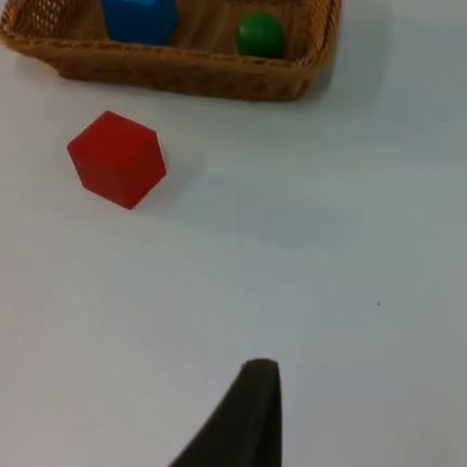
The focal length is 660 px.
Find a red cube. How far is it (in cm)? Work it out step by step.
Location: (115, 160)
Opposite edges: (88, 127), (150, 189)
Size in the image = sqrt((150 - 88)**2 + (189 - 127)**2) = 88 px
True size ~ 6.6 cm
Distance = focal length * true size / size in the image = 660 * 6.6 / 88 = 49.5 cm
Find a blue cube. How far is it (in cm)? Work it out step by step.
Location: (137, 4)
Opposite edges: (101, 2), (175, 8)
Size in the image = sqrt((175 - 101)**2 + (8 - 2)**2) = 74 px
True size ~ 7.0 cm
Distance = focal length * true size / size in the image = 660 * 7.0 / 74 = 62.4 cm
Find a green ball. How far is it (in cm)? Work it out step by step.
Location: (259, 35)
Opposite edges: (237, 35), (285, 35)
Size in the image = 285 - 237 = 48 px
True size ~ 4.3 cm
Distance = focal length * true size / size in the image = 660 * 4.3 / 48 = 59.1 cm
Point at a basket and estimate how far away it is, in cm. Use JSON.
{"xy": [183, 78], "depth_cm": 58.4}
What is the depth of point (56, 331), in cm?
45.3
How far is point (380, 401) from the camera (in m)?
0.422
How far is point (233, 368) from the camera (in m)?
0.437
